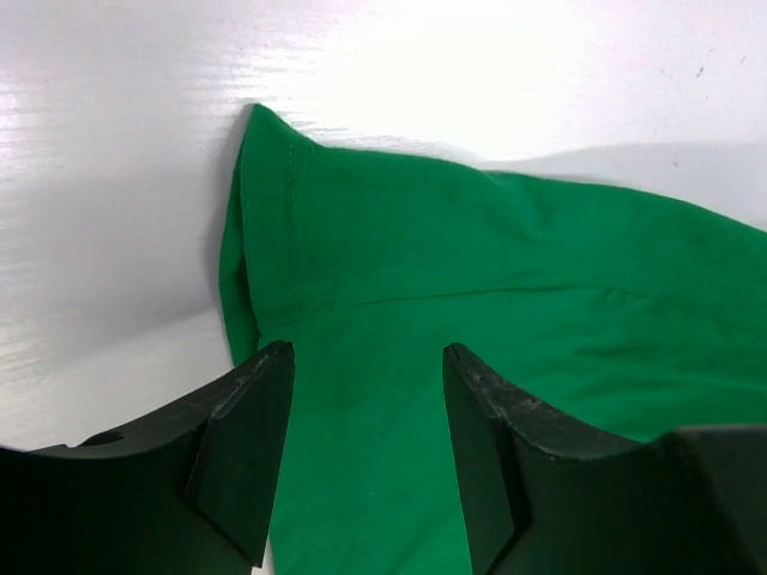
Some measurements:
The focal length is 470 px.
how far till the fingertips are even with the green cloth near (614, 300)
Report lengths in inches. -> approx. 3 in
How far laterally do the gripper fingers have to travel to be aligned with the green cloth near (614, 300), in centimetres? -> 13 cm to the right
